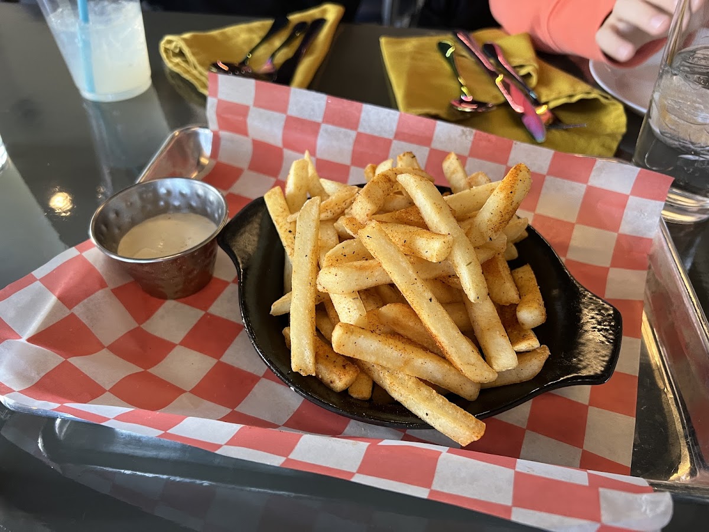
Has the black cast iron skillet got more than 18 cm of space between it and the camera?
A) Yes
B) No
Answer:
A) Yes
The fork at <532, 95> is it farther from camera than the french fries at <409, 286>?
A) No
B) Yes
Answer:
B) Yes
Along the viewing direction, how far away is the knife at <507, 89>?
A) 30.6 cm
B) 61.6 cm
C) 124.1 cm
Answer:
B) 61.6 cm
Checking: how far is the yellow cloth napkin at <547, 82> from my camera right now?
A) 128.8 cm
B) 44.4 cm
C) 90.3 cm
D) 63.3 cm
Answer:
D) 63.3 cm
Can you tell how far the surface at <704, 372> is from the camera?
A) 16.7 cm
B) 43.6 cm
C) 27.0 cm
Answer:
B) 43.6 cm
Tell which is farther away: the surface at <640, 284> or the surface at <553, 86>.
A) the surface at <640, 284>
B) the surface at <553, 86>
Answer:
B) the surface at <553, 86>
